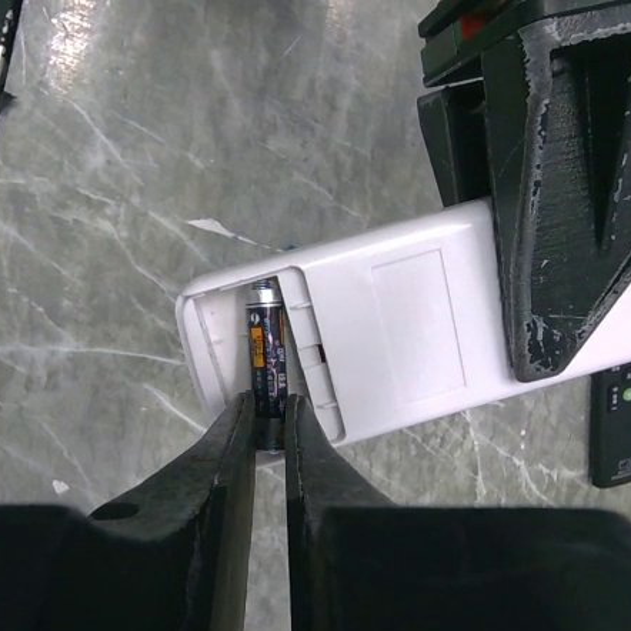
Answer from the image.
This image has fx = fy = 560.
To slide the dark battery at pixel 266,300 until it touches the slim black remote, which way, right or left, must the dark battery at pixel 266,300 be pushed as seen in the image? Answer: Right.
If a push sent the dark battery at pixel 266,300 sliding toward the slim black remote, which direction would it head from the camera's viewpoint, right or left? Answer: Right.
